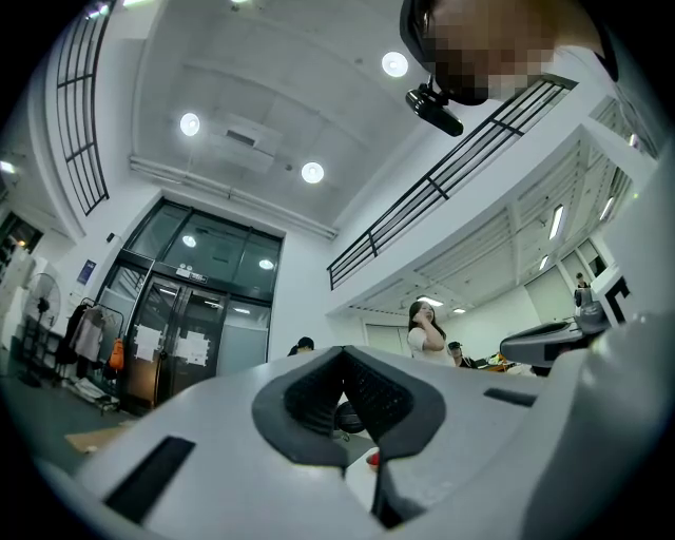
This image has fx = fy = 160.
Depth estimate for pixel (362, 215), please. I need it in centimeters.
I'd say 401.1 centimeters.
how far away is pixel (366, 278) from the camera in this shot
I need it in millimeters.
Approximately 2865 millimeters.
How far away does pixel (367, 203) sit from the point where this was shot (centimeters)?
Roughly 399.1 centimeters.
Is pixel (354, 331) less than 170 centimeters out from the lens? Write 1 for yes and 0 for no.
0
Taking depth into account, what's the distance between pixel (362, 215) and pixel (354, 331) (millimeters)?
It comes to 3007 millimeters.
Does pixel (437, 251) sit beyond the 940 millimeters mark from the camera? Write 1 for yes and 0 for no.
1
